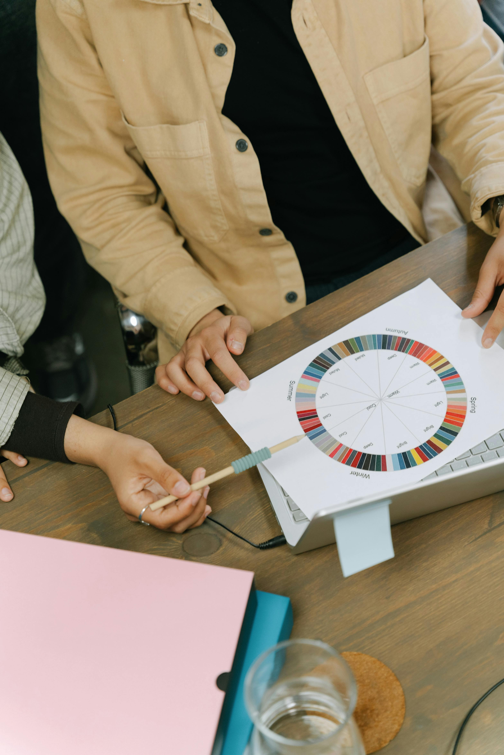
1. Is the jacket chest pocket at (405, 109) located more distant from the camera compared to the wooden pencil at (232, 469)?
Yes
2. nearer the camera? the jacket sleeve cuff at (183, 302) or the printed color wheel at (381, 402)
The printed color wheel
3. How far away does the surface at (394, 55) sit from the point where this was shot? Say it as you would aloud.
Thirty-nine inches
4. Depth reading at the surface at (15, 19)? Say it as you would aloud.
Forty-eight inches
5. What's the distance to the surface at (444, 604) from the camera position? Say it as you would aloud.
Twenty-seven inches
6. camera to the surface at (439, 407) distance pls
Say it as you would aloud.
Thirty inches
7. Next, the distance between the jacket sleeve cuff at (183, 302) and the jacket chest pocket at (405, 109). Say it as you would aloud.
Fifteen inches
